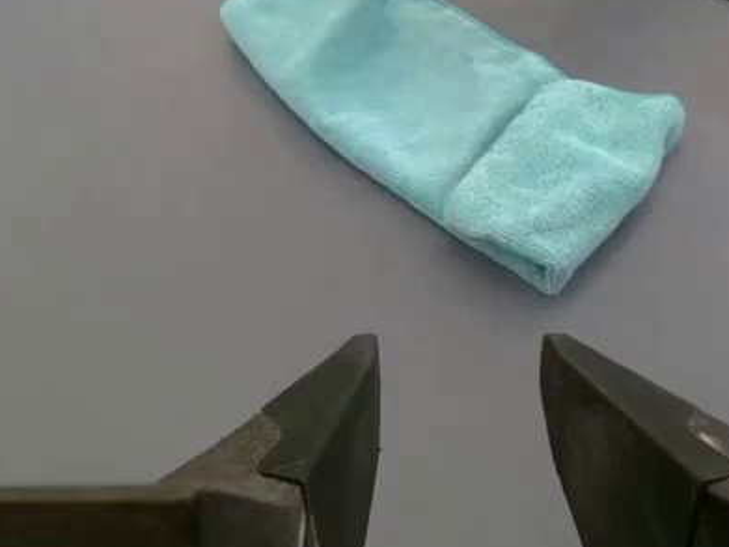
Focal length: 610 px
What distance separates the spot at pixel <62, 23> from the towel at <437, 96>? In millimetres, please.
288 millimetres
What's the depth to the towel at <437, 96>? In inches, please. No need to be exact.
15 inches
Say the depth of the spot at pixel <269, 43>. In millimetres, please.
409 millimetres
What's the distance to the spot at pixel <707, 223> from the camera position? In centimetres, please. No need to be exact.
33 centimetres
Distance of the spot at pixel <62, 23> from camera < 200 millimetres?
No
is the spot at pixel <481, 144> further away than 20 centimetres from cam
Yes
